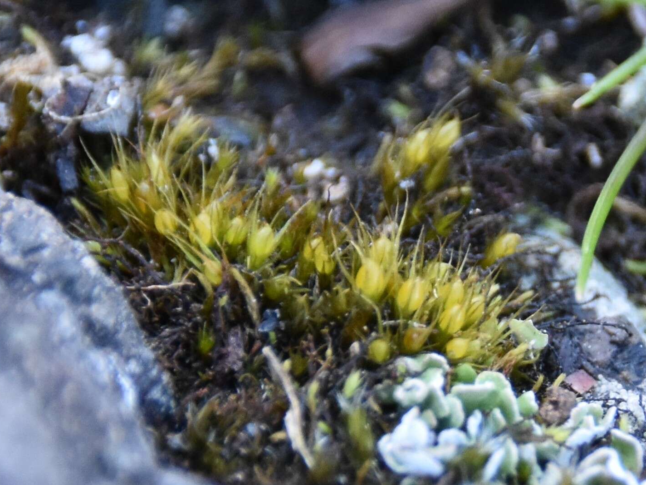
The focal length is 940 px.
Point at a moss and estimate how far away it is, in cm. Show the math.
Location: (305, 245)
Opposite edges: (86, 175), (517, 309)
Size in the image = sqrt((517 - 86)**2 + (309 - 175)**2) = 451 px
Real size ~ 3.4 cm
Distance from the camera = focal length * real size / size in the image = 940 * 3.4 / 451 = 7.1 cm
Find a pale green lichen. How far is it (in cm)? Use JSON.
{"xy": [507, 461], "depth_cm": 6.0}
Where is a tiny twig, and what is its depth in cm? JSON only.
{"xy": [292, 409], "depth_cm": 6.0}
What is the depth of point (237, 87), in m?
0.10
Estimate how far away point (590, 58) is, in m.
0.10
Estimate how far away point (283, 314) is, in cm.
6.9
